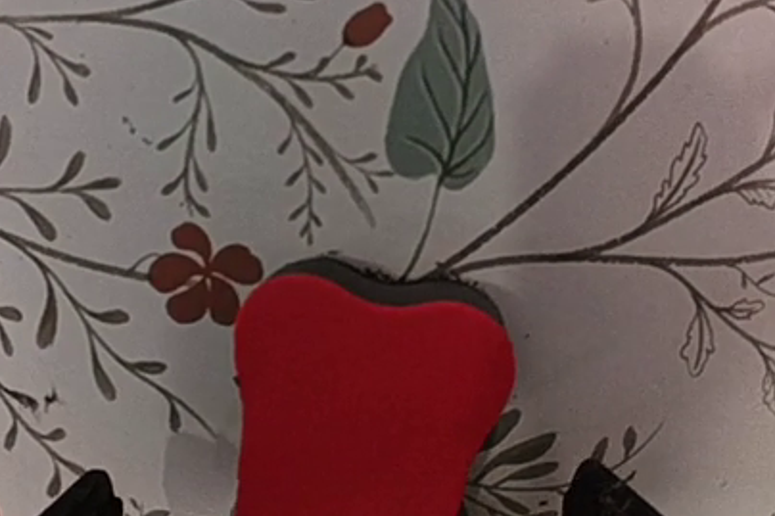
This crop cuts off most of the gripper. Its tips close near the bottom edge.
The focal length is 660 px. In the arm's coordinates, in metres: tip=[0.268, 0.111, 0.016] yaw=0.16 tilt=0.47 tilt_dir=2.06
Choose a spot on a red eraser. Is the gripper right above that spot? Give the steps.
Red eraser: at (375, 398)
Spot straight below the gripper: (341, 504)
Offset right in the picture: about 0.007 m
Offset up in the picture: about 0.022 m
Picture right, in the arm's axes = (cos(yaw), sin(yaw)) = (cos(0.16), sin(0.16)) = (0.987, 0.159)
Picture up, in the arm's axes = (-sin(yaw), cos(yaw)) = (-0.159, 0.987)
Move = offset right * picture right + offset up * picture up = 0.007 * (0.987, 0.159) + 0.022 * (-0.159, 0.987) = (0.003, 0.023) m
Goal = tip + move = (0.268, 0.111) + (0.003, 0.023) = (0.271, 0.134) m
Length of the move = sqrt(0.003^2 + 0.023^2) = 0.023 m
Lined up (within 0.02 m)? 0.023 >= 0.02, so no
